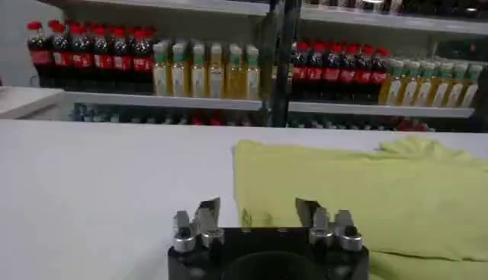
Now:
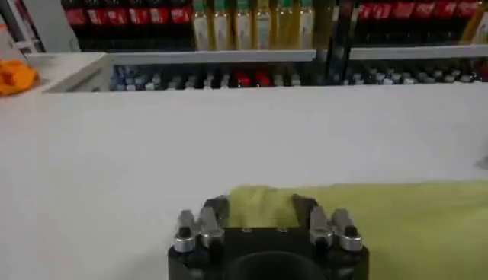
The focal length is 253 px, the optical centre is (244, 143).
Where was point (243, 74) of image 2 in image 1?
[199, 119]
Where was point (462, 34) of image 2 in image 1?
[378, 97]
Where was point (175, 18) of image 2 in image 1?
[137, 66]
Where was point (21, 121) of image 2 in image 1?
out of view
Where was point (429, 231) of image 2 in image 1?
[284, 223]
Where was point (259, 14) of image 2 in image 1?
[213, 68]
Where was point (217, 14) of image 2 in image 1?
[176, 66]
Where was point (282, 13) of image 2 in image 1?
[233, 69]
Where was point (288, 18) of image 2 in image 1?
[238, 74]
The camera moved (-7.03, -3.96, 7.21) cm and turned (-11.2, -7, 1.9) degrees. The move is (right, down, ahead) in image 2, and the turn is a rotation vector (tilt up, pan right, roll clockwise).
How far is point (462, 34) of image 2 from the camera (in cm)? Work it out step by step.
Same point in image 1: (378, 97)
Lens distortion: small
Without the rotation = (378, 97) rotated by (11.2, 7, -1.9) degrees = (428, 31)
Disparity in x = 428 - 462 = -34 px
Pixels from centre = 428 - 244 = 184 px
Depth = (focal length * move right - pixels from centre * move ahead) / disparity = (253 * (-7.03) - 184 * 7.21) / (-34) = (-1778.59 - 1326.64) / (-34) = -3105.23 / (-34) = 91.3 cm
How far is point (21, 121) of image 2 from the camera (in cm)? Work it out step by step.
Same point in image 1: out of view, so can't triangulate
Depth ~ 36.0 cm
